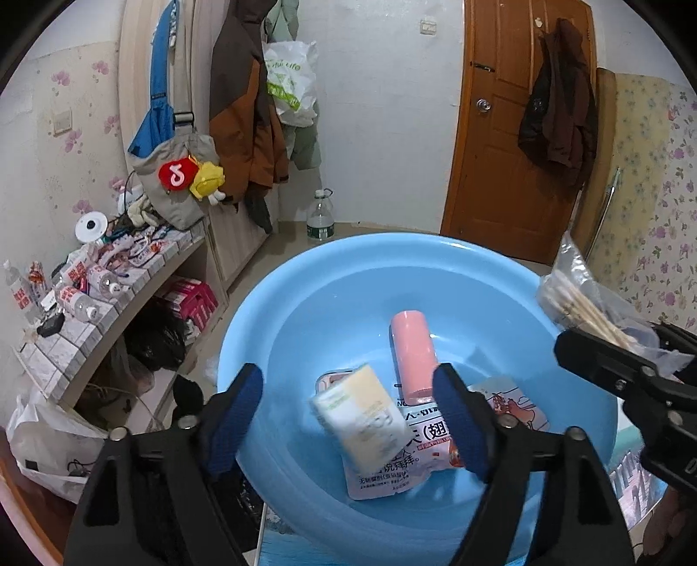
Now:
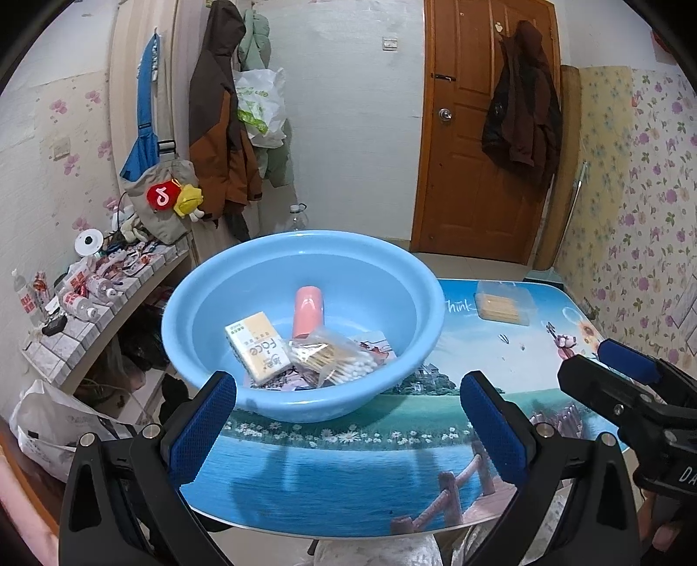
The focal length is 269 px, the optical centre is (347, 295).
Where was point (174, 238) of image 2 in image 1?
[189, 223]
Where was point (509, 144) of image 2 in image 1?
[547, 142]
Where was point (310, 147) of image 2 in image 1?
[338, 129]
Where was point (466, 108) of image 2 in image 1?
[504, 100]
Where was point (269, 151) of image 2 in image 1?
[298, 130]
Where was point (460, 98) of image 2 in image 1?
[498, 90]
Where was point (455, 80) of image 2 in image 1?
[494, 71]
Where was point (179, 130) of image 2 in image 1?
[198, 102]
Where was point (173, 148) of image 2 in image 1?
[191, 121]
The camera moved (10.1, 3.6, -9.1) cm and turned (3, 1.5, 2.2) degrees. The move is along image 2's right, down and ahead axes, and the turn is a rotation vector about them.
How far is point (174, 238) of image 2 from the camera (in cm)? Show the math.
Same point in image 1: (189, 223)
Lens distortion: too large to triangulate
Estimated depth ~ 83.1 cm
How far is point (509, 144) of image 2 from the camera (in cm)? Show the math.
Same point in image 1: (547, 142)
Lens distortion: too large to triangulate
Estimated depth ~ 106.4 cm
